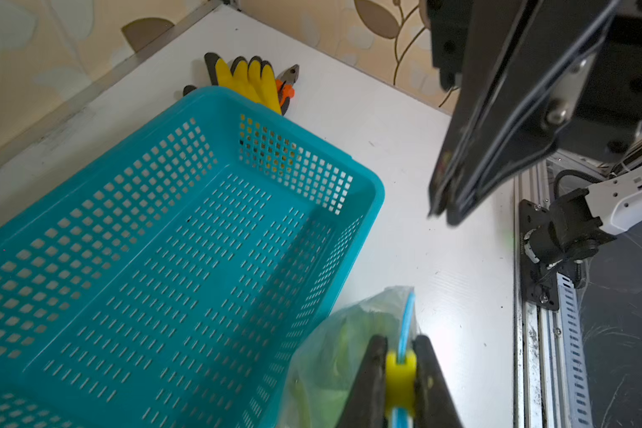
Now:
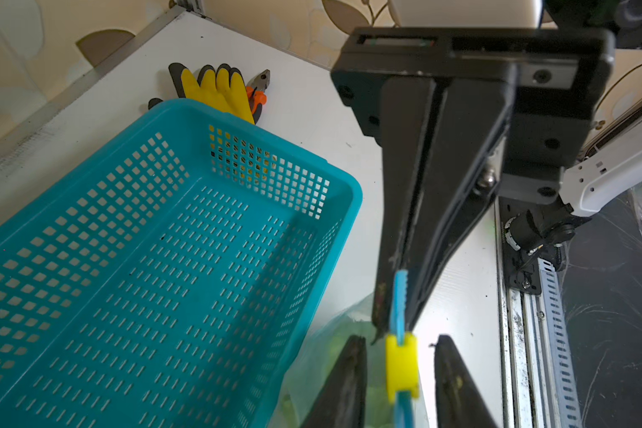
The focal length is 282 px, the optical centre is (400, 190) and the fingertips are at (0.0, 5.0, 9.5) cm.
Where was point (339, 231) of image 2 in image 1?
[360, 226]
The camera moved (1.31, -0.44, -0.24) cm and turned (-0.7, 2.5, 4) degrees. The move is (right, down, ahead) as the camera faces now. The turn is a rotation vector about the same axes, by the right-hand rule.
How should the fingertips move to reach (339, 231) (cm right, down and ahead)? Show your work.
Match in image 1: (360, 226)
Lens distortion: small
Corrected for the turn = (360, 226) rotated by (0.7, -2.5, -4) degrees = (350, 226)
Disparity in x = 350 − 339 = 11 px
Pixels from centre = 350 − 400 = -50 px
Depth = (focal length × move right − pixels from centre × move ahead) / disparity = (282 × 1.31 − (-50) × (-0.24)) / 11 = (369.42 − 12) / 11 = 357.42 / 11 = 32.5 cm
Right of the camera ≈ -7.1 cm
Down from the camera ≈ 4.4 cm
From the fingertips = (right, down, depth) − fingertips = (-7.1, 4.4, 32.5) − (0.0, 5.0, 9.5) = (-7.1, -0.6, 23.0) cm
Between the fingers? no
